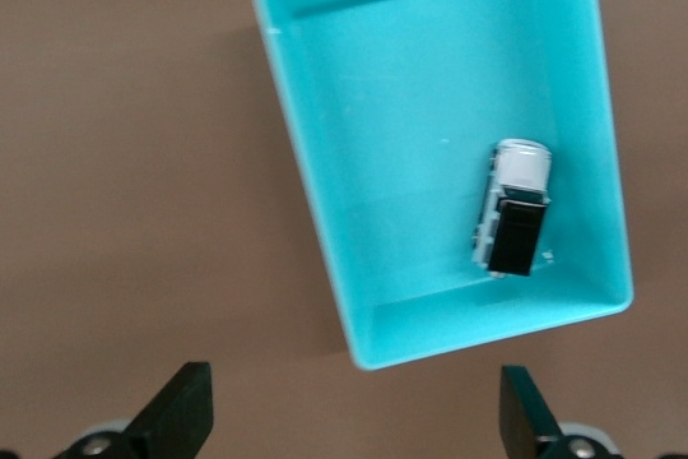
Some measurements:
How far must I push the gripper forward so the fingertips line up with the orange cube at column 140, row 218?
This image doesn't seem to have an orange cube in it.

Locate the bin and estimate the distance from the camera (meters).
column 403, row 133, 0.483 metres

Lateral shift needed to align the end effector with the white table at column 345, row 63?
I can't spot any white table.

